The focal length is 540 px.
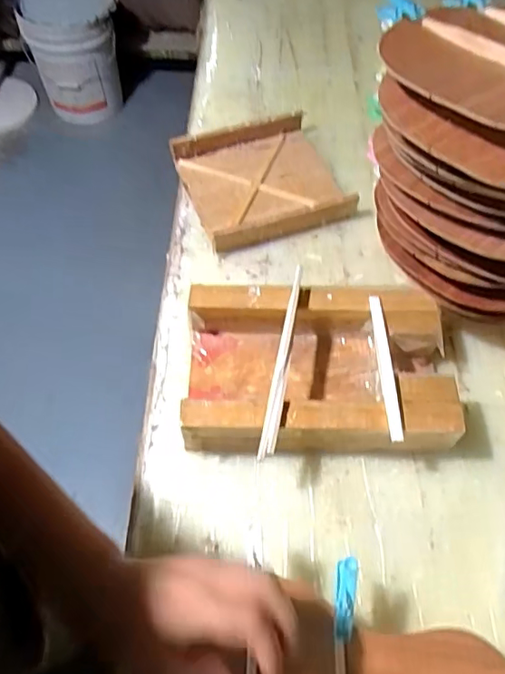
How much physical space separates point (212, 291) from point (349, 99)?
0.510m

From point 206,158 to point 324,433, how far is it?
475 millimetres

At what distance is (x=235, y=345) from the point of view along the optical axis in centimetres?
61.3

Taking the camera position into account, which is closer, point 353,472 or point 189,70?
point 353,472

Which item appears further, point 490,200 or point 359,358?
point 359,358

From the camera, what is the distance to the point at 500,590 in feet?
1.552

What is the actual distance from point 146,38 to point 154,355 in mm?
2143

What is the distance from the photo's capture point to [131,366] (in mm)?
2452

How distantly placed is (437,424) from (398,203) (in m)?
0.225

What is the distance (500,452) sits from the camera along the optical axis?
0.557 m

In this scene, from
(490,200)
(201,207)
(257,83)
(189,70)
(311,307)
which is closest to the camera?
(490,200)

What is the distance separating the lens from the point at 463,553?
49.8 centimetres

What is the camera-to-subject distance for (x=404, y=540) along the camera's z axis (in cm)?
51.1

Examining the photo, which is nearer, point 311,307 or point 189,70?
point 311,307

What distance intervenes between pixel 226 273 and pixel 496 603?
45.7cm

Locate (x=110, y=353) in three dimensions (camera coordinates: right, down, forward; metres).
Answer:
(-0.630, 0.070, 2.439)

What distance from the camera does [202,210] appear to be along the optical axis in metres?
0.733

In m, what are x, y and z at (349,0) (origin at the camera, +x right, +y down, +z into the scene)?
(0.186, -0.644, 1.003)

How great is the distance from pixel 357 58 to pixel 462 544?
807 mm

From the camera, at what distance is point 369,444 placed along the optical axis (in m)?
0.539

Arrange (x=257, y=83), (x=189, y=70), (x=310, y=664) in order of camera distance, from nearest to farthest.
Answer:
(x=310, y=664) < (x=257, y=83) < (x=189, y=70)

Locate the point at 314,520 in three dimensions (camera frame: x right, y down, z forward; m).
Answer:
(0.060, 0.177, 0.526)

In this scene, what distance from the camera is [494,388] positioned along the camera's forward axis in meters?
0.598
